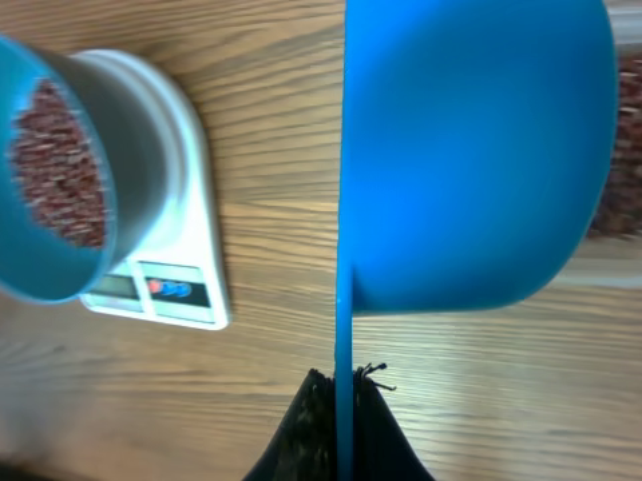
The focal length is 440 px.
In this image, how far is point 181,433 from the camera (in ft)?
1.492

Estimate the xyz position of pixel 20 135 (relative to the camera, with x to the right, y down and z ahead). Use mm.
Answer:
(-222, -78, 335)

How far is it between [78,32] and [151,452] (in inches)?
16.39

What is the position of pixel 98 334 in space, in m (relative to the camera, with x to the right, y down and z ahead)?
(-0.225, 0.096, 0.454)

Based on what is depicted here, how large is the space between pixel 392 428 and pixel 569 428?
0.302 meters

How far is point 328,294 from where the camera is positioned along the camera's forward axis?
0.339 meters

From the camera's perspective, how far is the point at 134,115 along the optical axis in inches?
11.21

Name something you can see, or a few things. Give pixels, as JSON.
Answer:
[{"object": "scoop", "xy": [474, 161]}]

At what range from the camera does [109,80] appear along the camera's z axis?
0.929ft

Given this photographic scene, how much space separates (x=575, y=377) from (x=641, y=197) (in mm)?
143

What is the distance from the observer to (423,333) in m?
0.318

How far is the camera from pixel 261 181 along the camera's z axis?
0.329 m

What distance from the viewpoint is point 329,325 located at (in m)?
0.346

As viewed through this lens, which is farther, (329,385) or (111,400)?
(111,400)

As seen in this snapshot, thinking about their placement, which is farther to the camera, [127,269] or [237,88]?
[127,269]

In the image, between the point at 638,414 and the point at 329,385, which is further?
the point at 638,414

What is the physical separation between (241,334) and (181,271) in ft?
0.248

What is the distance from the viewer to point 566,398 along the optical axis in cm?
29.1
